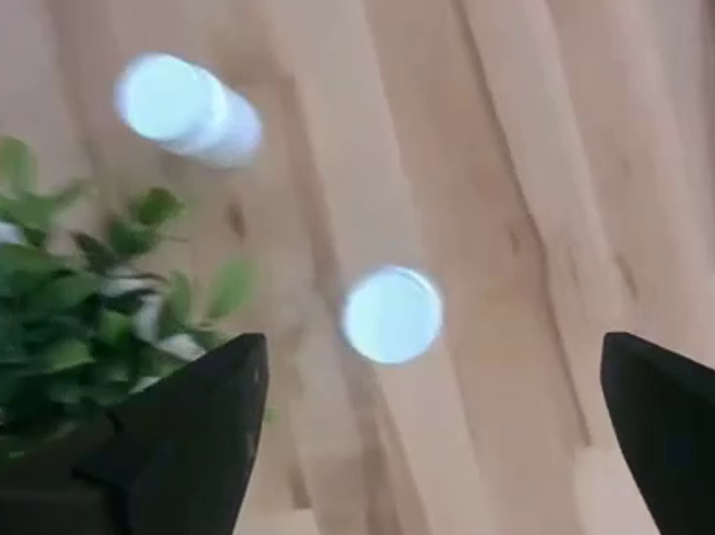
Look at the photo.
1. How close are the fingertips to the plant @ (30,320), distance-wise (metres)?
approximately 0.166 metres
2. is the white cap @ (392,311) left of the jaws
yes
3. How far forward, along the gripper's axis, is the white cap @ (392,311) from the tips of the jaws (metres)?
approximately 0.123 metres
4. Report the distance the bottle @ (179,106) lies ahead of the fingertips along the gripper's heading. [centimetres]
approximately 16.1 centimetres
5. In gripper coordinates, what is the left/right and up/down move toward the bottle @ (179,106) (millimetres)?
left by 98 millimetres, then up by 29 millimetres
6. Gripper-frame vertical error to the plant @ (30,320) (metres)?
down by 0.035 metres
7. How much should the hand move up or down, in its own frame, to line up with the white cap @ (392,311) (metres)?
down by 0.045 metres
